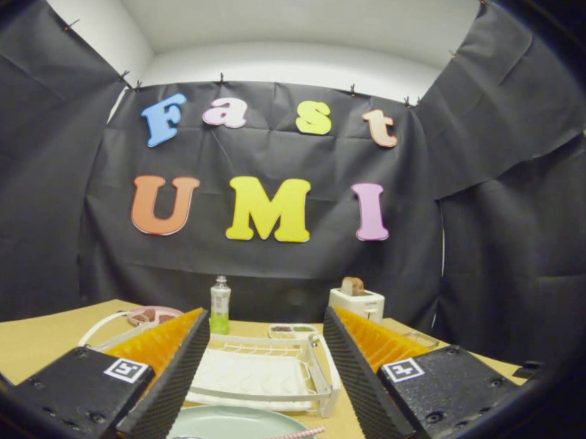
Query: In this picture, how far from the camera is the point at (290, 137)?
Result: I'd say 1.097 meters.
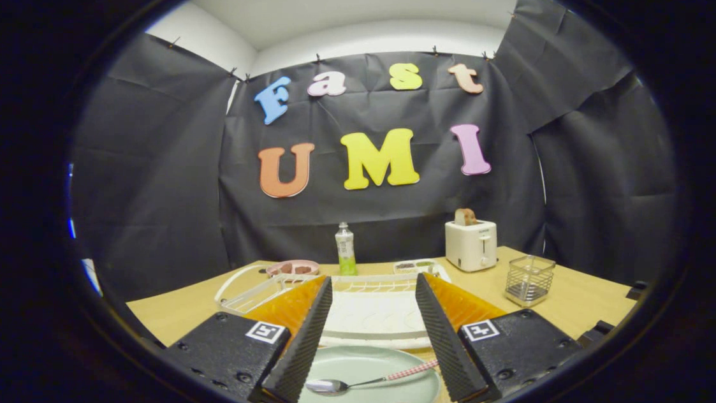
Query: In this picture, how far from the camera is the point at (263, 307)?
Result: I'd say 0.094 meters.
